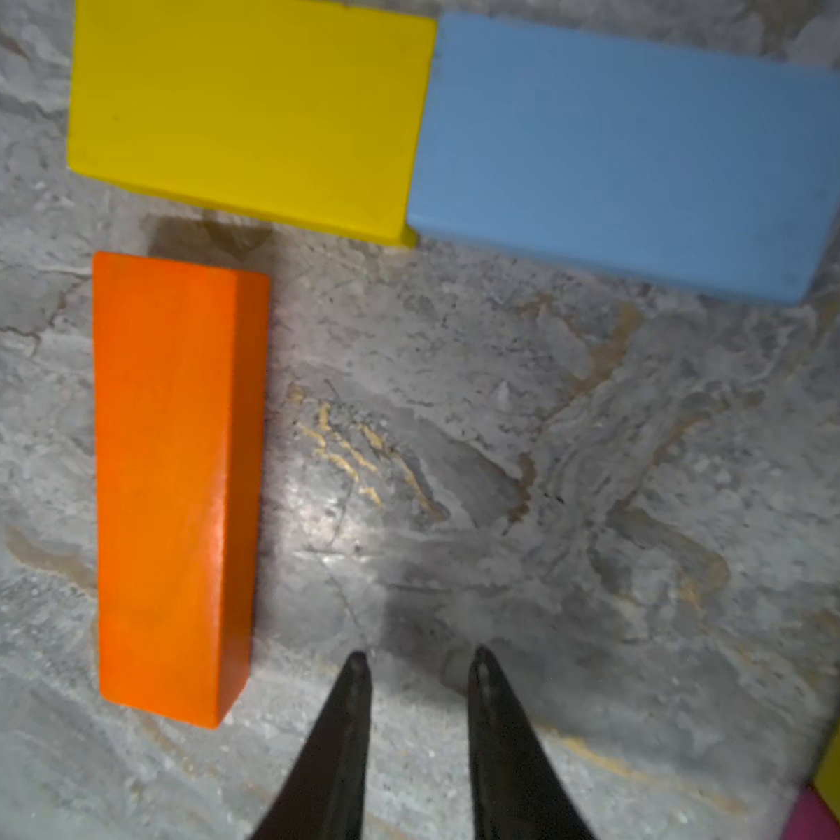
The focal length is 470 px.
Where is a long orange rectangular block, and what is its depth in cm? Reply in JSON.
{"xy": [173, 480], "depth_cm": 9.0}
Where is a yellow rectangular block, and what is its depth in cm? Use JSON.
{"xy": [246, 109], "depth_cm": 7.5}
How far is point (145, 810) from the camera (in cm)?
12.5
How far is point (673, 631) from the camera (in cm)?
9.5
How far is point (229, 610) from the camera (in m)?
0.097
